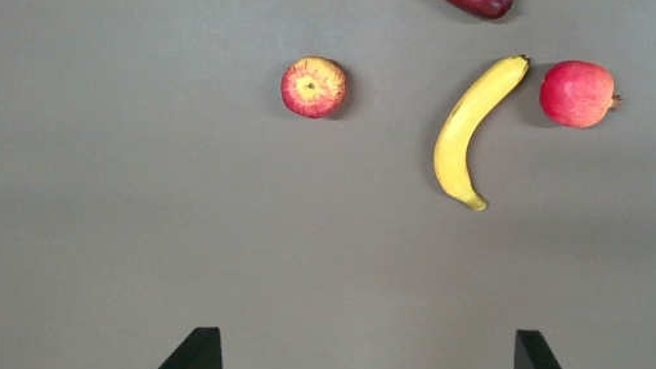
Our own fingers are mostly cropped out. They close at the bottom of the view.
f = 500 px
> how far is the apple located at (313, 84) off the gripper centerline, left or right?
87 mm to the left.
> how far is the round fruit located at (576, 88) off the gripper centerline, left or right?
198 mm to the right.
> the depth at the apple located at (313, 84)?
Around 560 mm.
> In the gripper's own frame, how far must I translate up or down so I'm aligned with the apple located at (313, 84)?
121 mm up.
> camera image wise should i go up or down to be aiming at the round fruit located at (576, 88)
Up.
